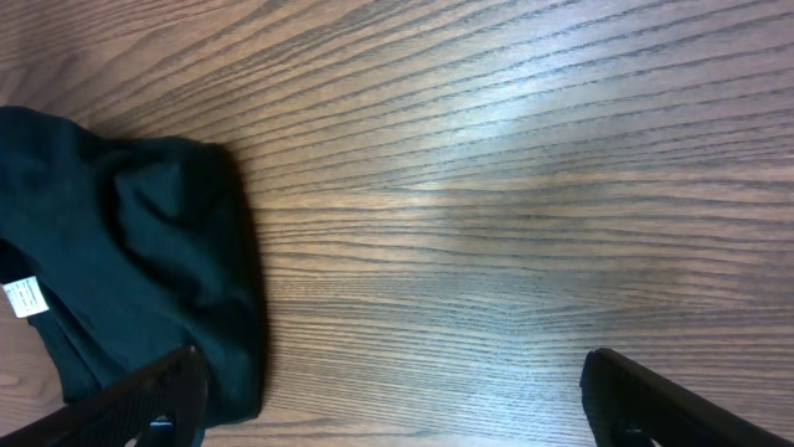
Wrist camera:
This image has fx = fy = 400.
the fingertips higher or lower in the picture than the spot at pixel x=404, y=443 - higher
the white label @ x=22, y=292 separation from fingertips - 33.3 cm
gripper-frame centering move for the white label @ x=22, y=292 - 27.0 cm left, 9.6 cm down
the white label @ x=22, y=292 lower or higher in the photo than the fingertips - higher
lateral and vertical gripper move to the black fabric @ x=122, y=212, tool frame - 17.1 cm left, 2.7 cm down
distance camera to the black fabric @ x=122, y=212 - 25.0 cm
